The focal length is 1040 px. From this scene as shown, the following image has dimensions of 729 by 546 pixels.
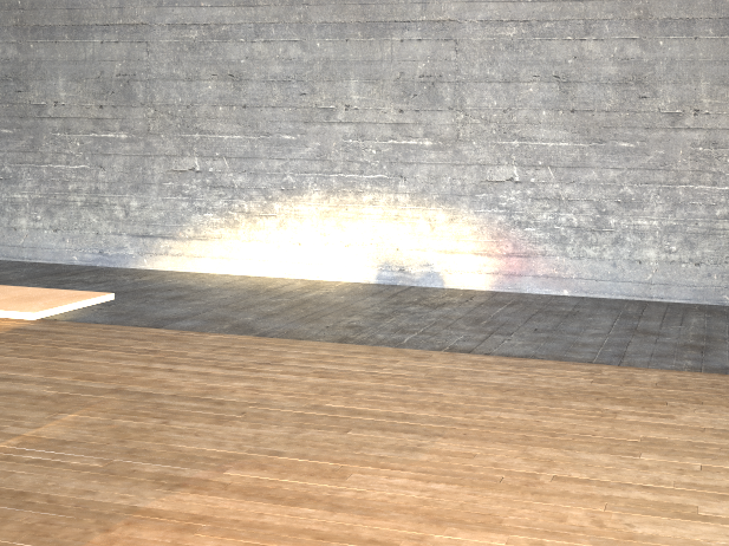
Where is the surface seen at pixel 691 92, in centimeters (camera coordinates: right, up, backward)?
(264, 144, -821)

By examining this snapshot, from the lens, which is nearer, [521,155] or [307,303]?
[307,303]

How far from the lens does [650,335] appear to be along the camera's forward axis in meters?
7.04

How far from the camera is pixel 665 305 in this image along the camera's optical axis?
829cm

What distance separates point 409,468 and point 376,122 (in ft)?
18.2

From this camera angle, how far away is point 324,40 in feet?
30.1

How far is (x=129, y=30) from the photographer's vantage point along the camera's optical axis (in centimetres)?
979

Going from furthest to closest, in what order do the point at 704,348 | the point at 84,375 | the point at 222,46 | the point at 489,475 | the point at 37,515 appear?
the point at 222,46
the point at 704,348
the point at 84,375
the point at 489,475
the point at 37,515

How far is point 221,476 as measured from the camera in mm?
3848

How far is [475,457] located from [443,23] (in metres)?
5.51

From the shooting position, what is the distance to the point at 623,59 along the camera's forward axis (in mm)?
8348

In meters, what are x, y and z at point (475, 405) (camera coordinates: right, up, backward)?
(0.51, -0.60, -4.84)

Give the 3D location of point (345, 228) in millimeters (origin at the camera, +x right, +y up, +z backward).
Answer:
(-167, 396, -9310)

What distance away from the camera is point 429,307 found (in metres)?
8.02

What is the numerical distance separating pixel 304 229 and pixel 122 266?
189 centimetres

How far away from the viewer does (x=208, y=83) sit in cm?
959

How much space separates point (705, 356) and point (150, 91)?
18.9 feet

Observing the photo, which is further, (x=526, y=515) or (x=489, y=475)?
(x=489, y=475)

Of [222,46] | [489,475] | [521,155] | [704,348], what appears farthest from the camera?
[222,46]

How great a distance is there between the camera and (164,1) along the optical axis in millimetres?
9638

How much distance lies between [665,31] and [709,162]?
112 centimetres

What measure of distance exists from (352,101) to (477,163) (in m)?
1.26

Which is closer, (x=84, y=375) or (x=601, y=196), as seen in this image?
(x=84, y=375)
